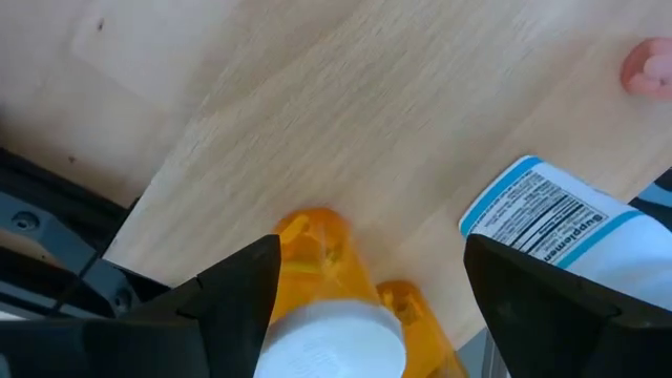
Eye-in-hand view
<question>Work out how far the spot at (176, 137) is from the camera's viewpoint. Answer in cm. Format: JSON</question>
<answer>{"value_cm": 17.3}</answer>
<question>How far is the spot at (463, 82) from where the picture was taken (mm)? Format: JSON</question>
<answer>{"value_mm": 139}</answer>
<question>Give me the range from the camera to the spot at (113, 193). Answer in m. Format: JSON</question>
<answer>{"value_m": 0.181}</answer>
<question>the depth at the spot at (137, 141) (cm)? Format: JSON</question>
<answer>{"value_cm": 17.1}</answer>
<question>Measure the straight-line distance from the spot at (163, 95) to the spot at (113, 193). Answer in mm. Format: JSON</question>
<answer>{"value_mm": 62}</answer>
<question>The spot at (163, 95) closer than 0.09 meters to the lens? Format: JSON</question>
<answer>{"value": false}</answer>
